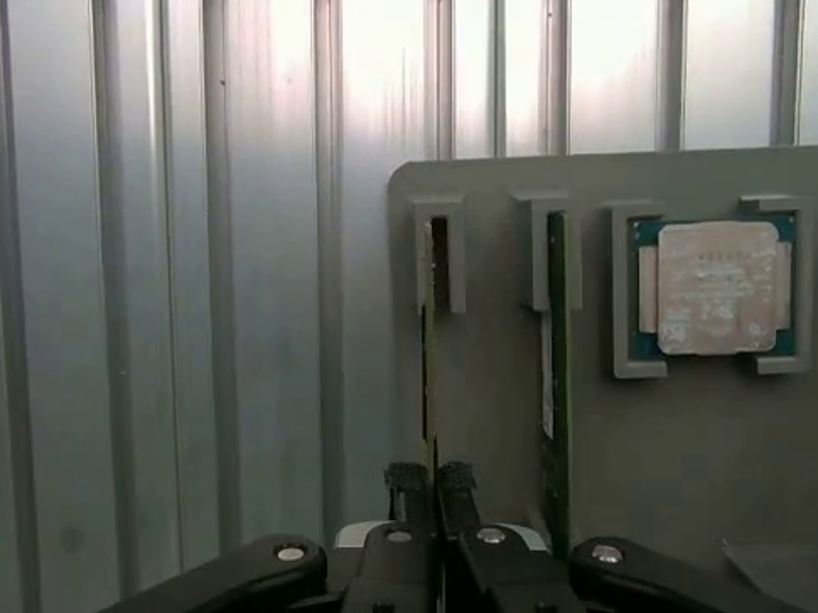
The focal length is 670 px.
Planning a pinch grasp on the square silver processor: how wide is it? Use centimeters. 4.0
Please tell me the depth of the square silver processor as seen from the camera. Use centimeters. 20.9
